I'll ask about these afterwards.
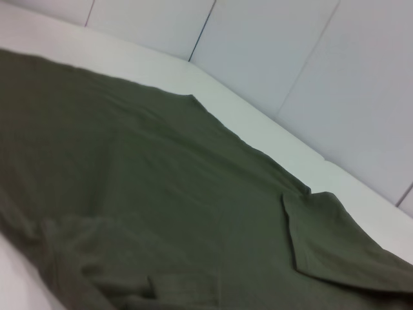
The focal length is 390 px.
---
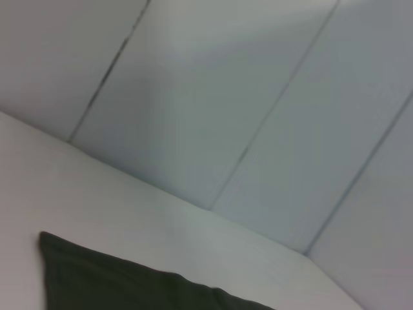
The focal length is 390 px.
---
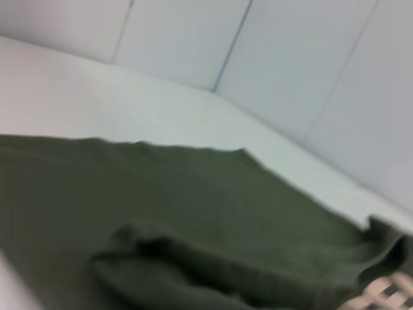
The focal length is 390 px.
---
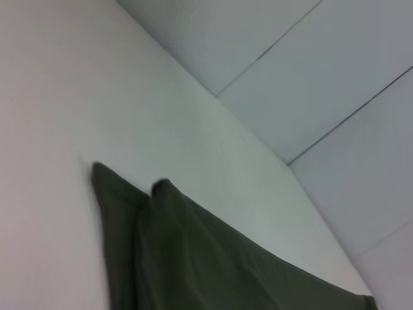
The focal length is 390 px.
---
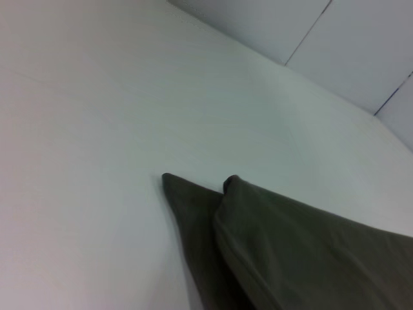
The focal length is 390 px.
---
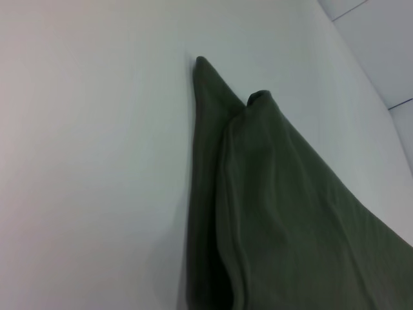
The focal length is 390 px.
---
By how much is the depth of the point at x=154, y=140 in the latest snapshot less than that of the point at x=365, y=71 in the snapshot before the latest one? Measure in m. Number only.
0.895
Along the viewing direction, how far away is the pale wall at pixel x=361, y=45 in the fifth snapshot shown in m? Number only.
1.065
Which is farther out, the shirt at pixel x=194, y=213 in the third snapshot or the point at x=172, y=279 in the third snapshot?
shirt at pixel x=194, y=213 in the third snapshot
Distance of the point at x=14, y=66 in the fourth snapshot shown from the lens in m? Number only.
0.343
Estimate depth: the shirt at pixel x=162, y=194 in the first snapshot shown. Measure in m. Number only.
0.418
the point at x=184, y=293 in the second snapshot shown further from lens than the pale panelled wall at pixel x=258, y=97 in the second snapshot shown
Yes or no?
No.
